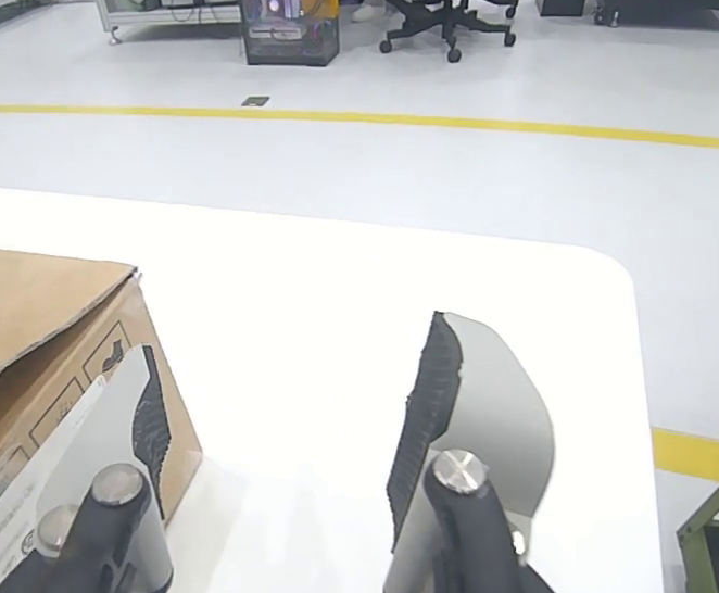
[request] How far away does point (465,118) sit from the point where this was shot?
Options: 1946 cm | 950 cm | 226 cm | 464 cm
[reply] 226 cm
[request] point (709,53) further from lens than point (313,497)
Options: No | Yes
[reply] Yes
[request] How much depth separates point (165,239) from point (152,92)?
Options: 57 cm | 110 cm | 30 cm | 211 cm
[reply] 211 cm
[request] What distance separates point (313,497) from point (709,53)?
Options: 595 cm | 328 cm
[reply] 328 cm
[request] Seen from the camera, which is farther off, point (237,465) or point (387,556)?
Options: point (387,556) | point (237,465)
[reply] point (237,465)
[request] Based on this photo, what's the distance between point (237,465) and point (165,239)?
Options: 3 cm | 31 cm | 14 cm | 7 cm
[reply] 31 cm
